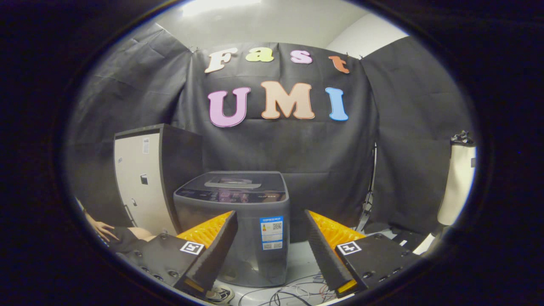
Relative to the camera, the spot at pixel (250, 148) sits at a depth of 83 centimetres.
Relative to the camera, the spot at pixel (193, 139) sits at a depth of 53 centimetres.
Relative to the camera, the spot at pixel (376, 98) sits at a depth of 84 centimetres.
